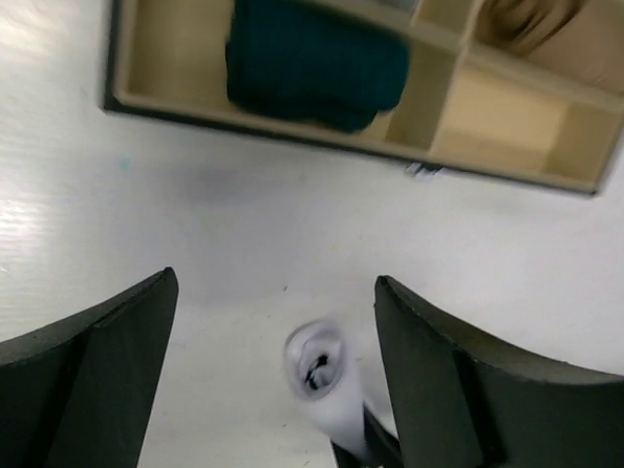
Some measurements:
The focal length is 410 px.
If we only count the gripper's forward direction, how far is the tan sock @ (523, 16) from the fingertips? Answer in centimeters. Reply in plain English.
Looking down the gripper's axis, the fingertips are behind the tan sock @ (523, 16) by 15.3 cm.
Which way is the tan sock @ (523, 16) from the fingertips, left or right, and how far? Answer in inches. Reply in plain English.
The sideways correction needed to align the end effector with the tan sock @ (523, 16) is 5.2 in to the right.
